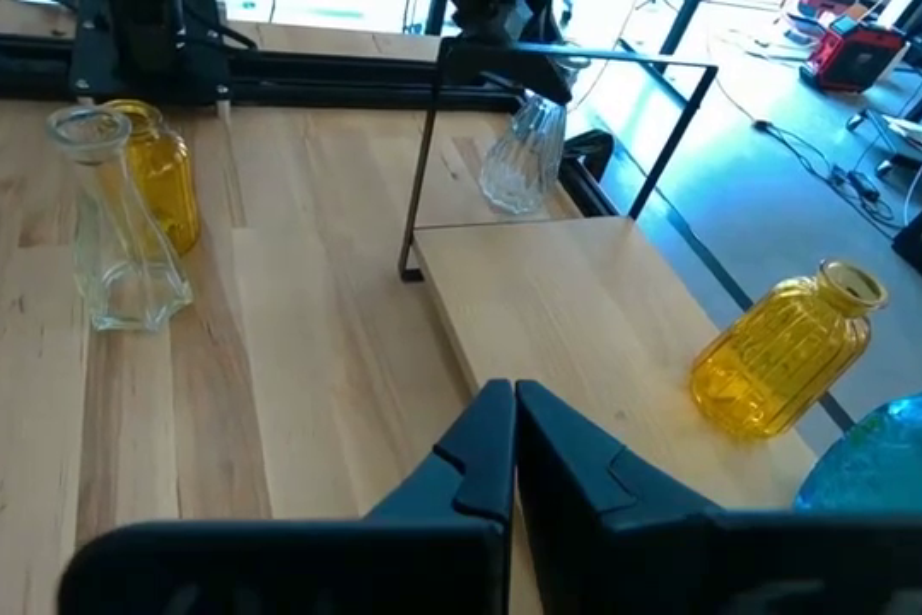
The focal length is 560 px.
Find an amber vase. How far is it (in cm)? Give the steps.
Location: (767, 368)
Edges: (714, 421), (863, 271)
Size in the image = √((863 - 714)² + (421 - 271)²) = 211 px
Actual size ≈ 11.6 cm
Depth = focal length × actual size / size in the image = 560 × 11.6 / 211 = 30.8 cm
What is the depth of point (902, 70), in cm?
382.0
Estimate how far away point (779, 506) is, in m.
0.31
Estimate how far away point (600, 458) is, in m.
0.07
